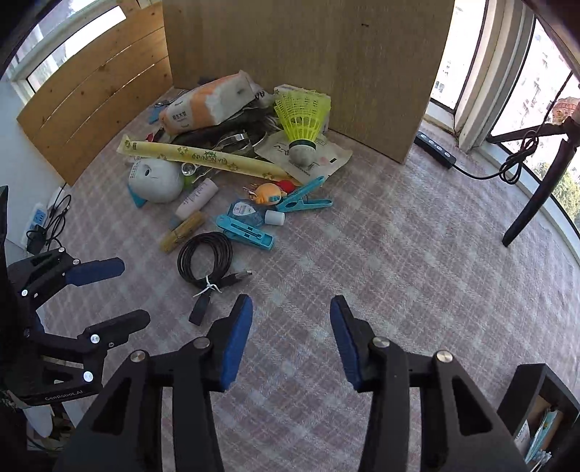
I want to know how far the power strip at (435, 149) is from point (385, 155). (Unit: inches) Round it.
3 in

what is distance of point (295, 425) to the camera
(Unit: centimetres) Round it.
14 cm

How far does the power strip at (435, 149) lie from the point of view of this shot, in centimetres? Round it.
22 cm

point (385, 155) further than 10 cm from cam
yes

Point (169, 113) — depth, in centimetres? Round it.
22 cm

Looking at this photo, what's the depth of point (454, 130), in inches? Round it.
9 in

